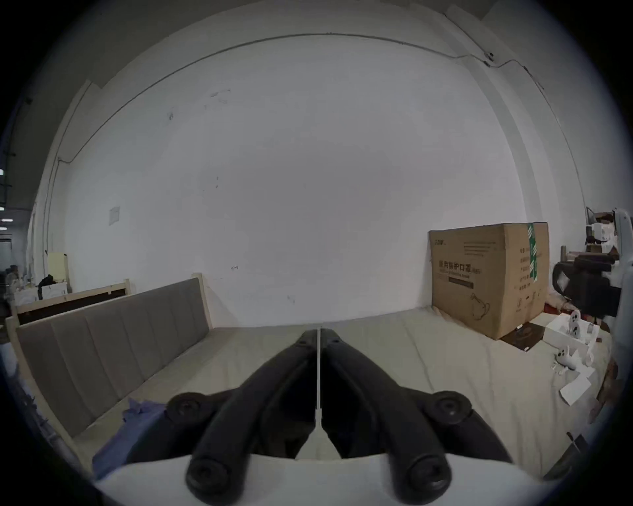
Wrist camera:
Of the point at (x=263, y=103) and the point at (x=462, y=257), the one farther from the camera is the point at (x=263, y=103).
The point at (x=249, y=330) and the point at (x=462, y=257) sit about 127.3 cm from each other.
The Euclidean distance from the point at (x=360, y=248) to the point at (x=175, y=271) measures 127.6 cm.
